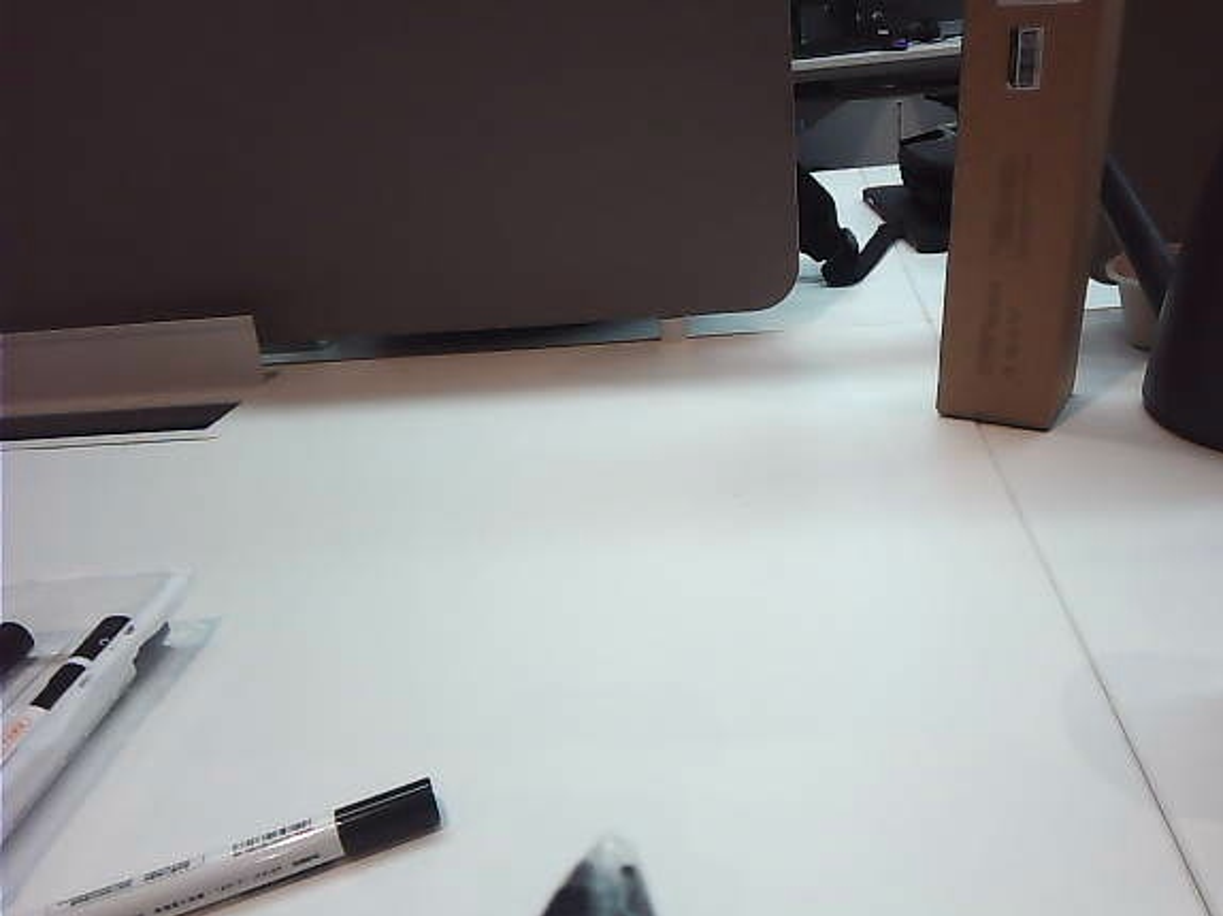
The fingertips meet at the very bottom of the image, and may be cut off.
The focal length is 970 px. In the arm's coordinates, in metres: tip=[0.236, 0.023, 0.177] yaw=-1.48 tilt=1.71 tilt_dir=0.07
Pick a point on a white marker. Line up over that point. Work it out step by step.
White marker: at (212, 863)
Where the gripper would land: below the picture
Gap right in the picture ~ -0.162 m
Gap up in the picture ~ 0.164 m
Picture right, in the arm's axes = (cos(yaw), sin(yaw)) = (cos(-1.48), sin(-1.48)) = (0.091, -0.996)
Picture up, in the arm's axes = (-sin(yaw), cos(yaw)) = (0.996, 0.091)
Move = gap right * picture right + gap up * picture up = -0.162 * (0.091, -0.996) + 0.164 * (0.996, 0.091) = (0.149, 0.176) m
Goal = tip + move = (0.236, 0.023) + (0.149, 0.176) = (0.385, 0.199) m
Length of the move = sqrt(0.149**2 + 0.176**2) = 0.231 m
Lined up before moving (within 0.02 m)? 0.231 >= 0.02, so no
